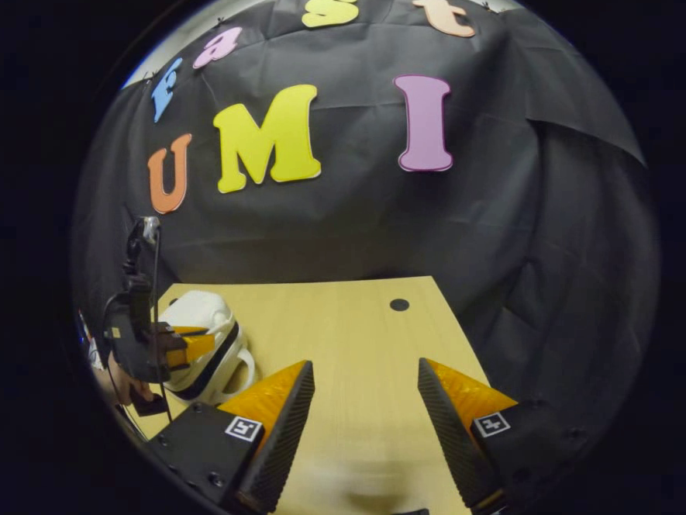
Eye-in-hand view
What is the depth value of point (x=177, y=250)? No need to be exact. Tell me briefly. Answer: 0.81 metres from the camera.
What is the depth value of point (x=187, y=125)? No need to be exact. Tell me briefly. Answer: 0.63 metres from the camera.
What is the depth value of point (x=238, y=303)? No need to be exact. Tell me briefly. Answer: 0.79 metres from the camera.
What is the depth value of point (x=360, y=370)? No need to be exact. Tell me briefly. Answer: 0.51 metres from the camera.
